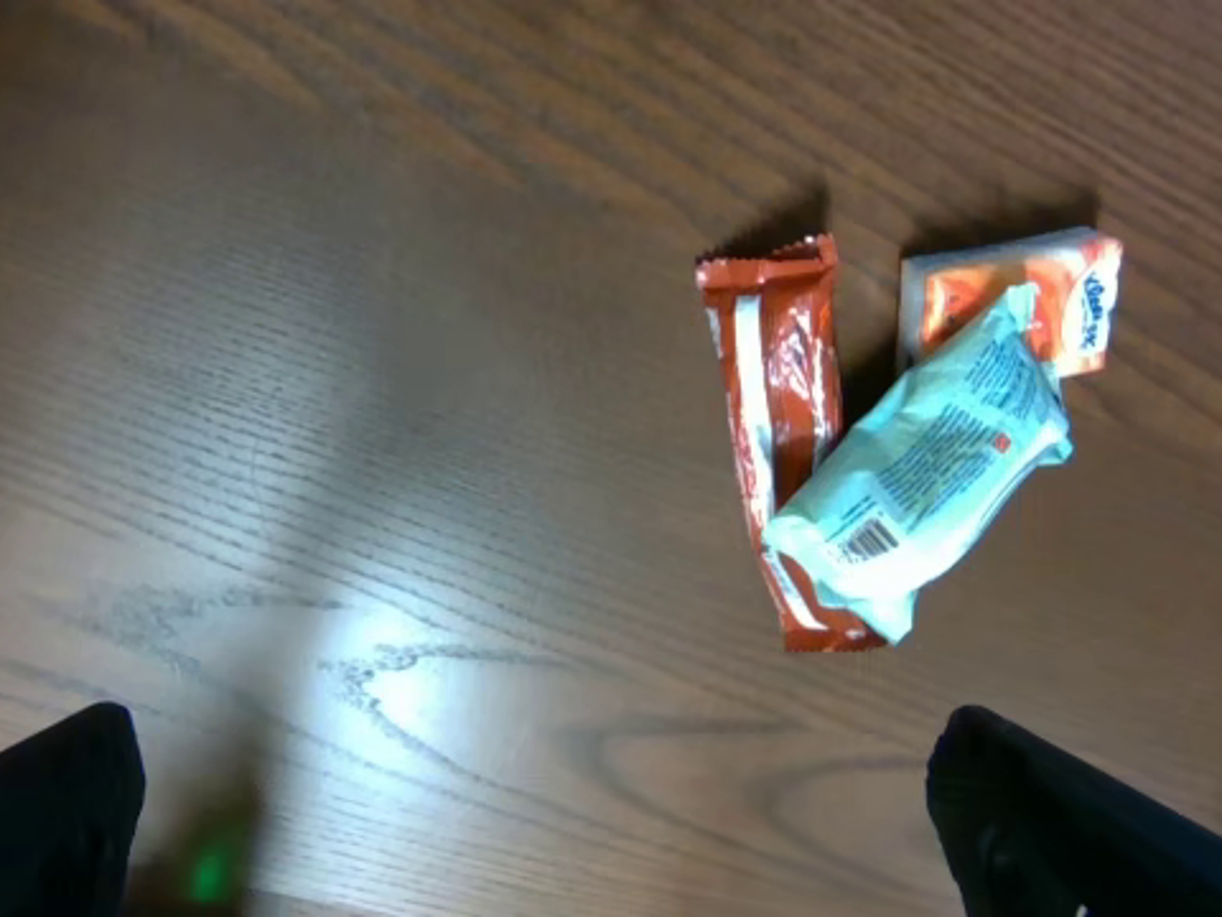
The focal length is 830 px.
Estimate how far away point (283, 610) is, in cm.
34.8
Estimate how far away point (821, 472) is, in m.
0.308
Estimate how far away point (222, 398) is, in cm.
31.5
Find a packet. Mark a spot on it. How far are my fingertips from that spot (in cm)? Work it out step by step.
Where the fingertips would meet: at (524, 753), depth ≈ 9.5 cm
Packet: at (887, 518), depth ≈ 29.0 cm
Forward = object depth - fingertip depth = 29.0 - 9.5 = 19.5 cm
Right of the fingertips ≈ 12.5 cm
Down from the fingertips ≈ -1.3 cm
Total distance = √(forward² + right² + down²) = √(19.5² + 12.5² + (-1.3)²) = 23.2 cm
